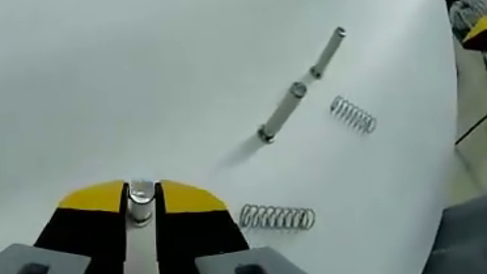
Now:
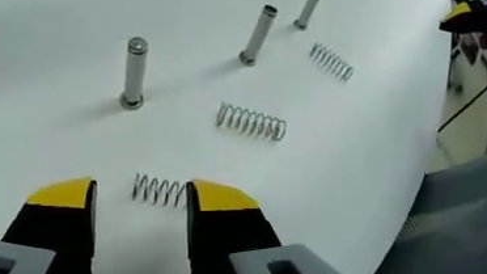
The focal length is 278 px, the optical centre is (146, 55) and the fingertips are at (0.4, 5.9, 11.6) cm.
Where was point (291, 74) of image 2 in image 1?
[313, 143]
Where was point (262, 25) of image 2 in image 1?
[288, 105]
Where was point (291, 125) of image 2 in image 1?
[318, 211]
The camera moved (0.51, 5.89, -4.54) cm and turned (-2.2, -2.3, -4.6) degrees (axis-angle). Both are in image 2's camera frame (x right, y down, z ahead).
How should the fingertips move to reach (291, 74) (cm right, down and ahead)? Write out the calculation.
Same point in image 1: (313, 143)
Lens distortion: too large to triangulate
Depth ≈ 23.6 cm
Right of the camera ≈ 13.7 cm
Down from the camera ≈ 1.8 cm
Offset = (right, down, depth) - fingertips = (13.7, 1.8, 23.6) - (0.4, 5.9, 11.6) = (13.3, -4.1, 12.0) cm
Would the fingertips close on that exact spot? no
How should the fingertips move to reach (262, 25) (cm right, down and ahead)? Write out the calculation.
Same point in image 1: (288, 105)
Lens distortion: too large to triangulate
Depth ≈ 20.8 cm
Right of the camera ≈ 9.3 cm
Down from the camera ≈ -2.4 cm
Offset = (right, down, depth) - fingertips = (9.3, -2.4, 20.8) - (0.4, 5.9, 11.6) = (8.9, -8.3, 9.2) cm
Would the fingertips close on that exact spot? no
